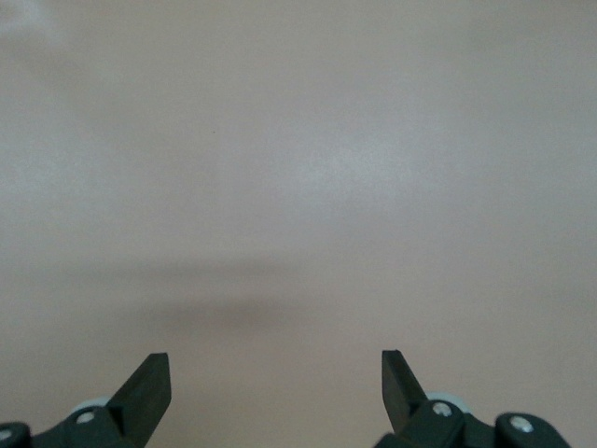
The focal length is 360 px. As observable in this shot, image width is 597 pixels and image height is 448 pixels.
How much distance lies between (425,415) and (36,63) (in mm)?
770

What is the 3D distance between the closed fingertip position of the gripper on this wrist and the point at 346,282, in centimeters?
47.8

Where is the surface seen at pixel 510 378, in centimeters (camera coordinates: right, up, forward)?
(37.8, -27.5, 64.3)

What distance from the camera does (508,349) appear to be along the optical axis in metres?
0.641

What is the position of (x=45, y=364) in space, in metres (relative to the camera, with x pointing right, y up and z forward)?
(-0.452, -0.246, 0.632)

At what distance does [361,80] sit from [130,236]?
1.572 ft

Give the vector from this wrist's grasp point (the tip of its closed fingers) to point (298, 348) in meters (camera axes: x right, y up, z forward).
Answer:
(0.006, -0.157, 0.473)

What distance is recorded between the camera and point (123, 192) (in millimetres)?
618

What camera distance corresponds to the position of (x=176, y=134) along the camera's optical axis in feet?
2.014

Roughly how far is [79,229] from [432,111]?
64.1 centimetres

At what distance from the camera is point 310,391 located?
641 millimetres

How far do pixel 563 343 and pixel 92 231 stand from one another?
2.808ft

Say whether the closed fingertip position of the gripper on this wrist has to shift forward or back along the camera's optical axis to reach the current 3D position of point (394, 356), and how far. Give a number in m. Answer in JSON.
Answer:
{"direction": "back", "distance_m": 0.022}

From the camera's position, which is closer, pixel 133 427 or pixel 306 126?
pixel 133 427

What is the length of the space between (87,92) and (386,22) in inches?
20.57

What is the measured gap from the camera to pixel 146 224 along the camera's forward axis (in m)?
0.621

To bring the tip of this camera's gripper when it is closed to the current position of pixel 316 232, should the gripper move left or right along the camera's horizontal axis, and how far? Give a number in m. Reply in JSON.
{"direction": "right", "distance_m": 0.038}

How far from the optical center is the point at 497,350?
640 millimetres

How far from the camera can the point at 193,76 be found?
609 millimetres

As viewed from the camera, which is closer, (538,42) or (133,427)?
(133,427)

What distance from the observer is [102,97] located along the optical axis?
0.609m

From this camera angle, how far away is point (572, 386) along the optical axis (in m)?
0.646

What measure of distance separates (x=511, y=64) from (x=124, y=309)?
79.3 cm

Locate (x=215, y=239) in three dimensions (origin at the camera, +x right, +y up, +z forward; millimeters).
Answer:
(-146, -24, 624)

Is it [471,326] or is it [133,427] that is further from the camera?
[471,326]
